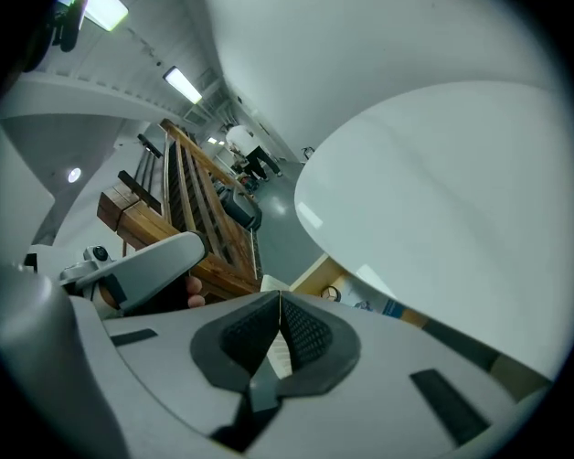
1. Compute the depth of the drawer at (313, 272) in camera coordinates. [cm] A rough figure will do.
Approx. 30 cm.
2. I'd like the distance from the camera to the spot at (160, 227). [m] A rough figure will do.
Approx. 0.56 m.
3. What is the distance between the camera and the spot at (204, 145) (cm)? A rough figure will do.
Approx. 339 cm.
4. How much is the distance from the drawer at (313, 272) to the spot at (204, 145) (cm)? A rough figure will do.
Approx. 480 cm.
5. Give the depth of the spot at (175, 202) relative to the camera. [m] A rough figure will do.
Approx. 0.88 m.
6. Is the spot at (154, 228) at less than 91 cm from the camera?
Yes.
